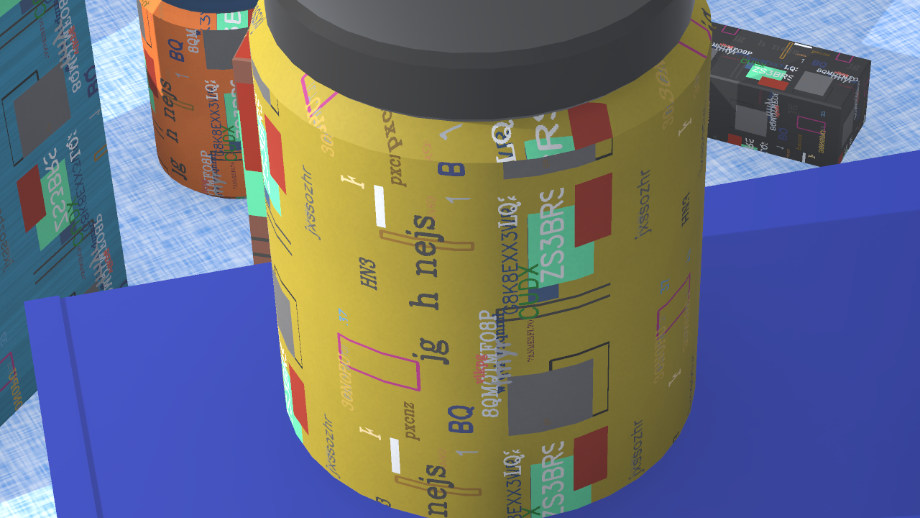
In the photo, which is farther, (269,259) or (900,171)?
(269,259)

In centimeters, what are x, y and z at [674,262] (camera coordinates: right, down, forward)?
(4.2, 0.1, 46.8)

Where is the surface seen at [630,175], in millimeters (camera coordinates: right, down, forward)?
(31, -15, 441)

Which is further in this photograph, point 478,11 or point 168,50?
point 168,50

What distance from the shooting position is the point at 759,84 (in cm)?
108.0

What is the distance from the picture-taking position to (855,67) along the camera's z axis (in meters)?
1.088

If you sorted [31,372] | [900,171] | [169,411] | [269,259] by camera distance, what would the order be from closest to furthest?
[169,411] < [900,171] < [269,259] < [31,372]

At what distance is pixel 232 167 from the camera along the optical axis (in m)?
1.065

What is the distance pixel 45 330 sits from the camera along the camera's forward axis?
544 mm

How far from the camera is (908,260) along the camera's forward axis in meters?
0.556

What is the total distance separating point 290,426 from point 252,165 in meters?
0.377

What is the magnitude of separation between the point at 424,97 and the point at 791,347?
0.472 ft

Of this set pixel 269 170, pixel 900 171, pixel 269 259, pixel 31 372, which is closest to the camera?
pixel 269 170

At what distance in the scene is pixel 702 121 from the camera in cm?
46.0

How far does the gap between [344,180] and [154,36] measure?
2.010 feet

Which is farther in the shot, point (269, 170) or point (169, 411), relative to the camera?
point (169, 411)

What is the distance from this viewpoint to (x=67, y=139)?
952 millimetres

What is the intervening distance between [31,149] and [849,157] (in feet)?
1.252

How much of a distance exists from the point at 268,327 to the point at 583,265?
0.117 meters

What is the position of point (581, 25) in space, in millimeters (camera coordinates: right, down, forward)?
(22, -41, 425)

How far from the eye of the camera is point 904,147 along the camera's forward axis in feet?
3.610

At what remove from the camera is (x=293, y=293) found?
0.476 meters

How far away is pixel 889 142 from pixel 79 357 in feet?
2.091
